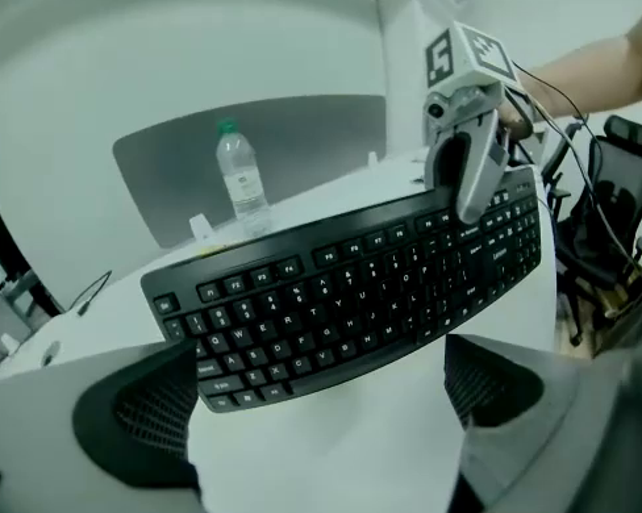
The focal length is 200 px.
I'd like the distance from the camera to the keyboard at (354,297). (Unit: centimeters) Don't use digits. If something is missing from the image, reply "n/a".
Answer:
Fourteen centimetres
